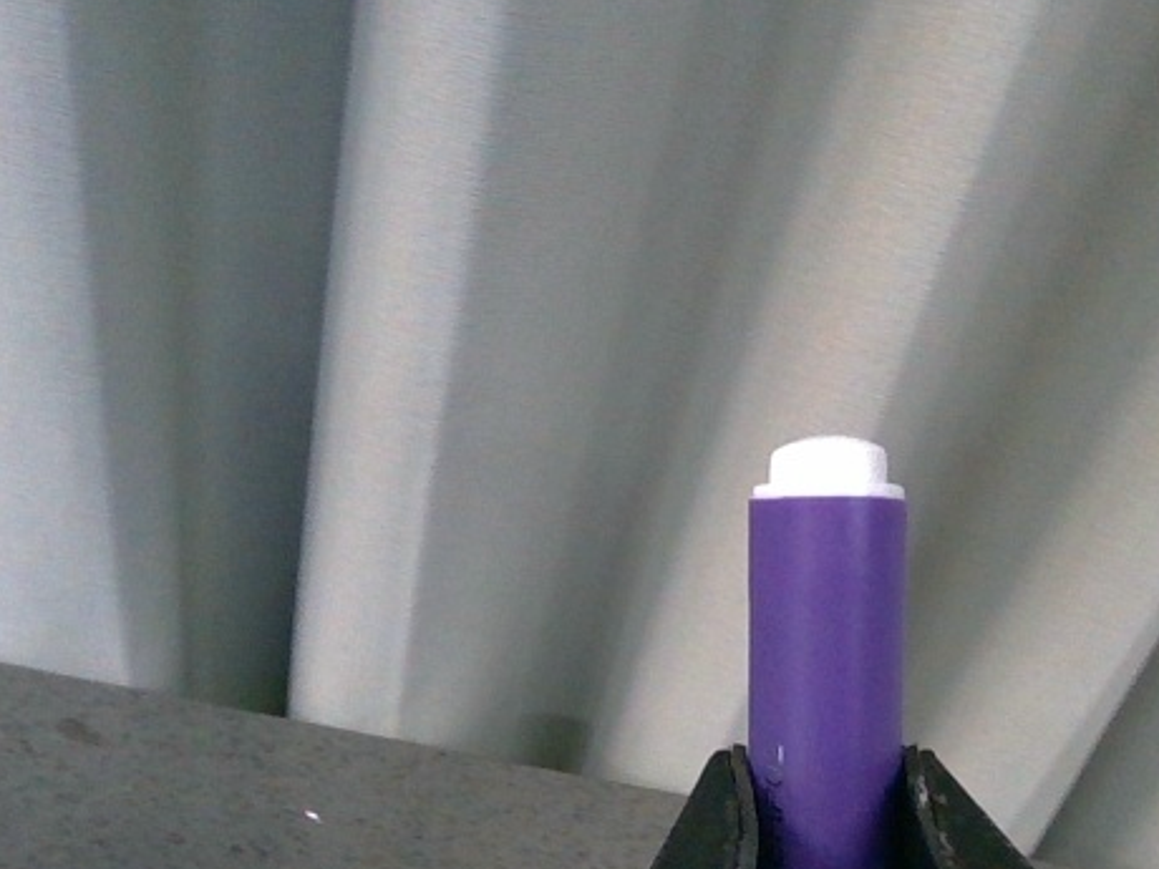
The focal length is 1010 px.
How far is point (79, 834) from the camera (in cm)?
31.7
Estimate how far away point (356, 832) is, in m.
0.35
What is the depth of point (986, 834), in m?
0.09
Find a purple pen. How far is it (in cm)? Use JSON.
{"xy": [827, 512], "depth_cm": 8.9}
